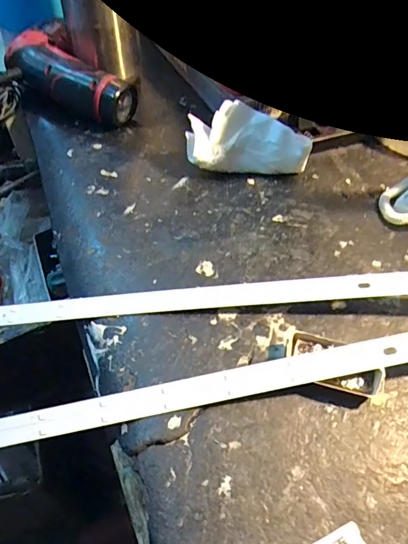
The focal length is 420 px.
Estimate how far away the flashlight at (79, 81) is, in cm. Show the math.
Opposite edges: (19, 34), (131, 119)
True span ~ 13.1 cm
Span in the image = sqrt((131 - 19)**2 + (119 - 34)**2) = 141 px
Distance from the camera = focal length * true span / span in the image = 420 * 13.1 / 141 = 39.0 cm
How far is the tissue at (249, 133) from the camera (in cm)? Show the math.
Opposite edges: (185, 136), (312, 141)
True span ~ 10.0 cm
Span in the image = sqrt((312 - 185)**2 + (141 - 136)**2) = 127 px
Distance from the camera = focal length * true span / span in the image = 420 * 10.0 / 127 = 33.1 cm
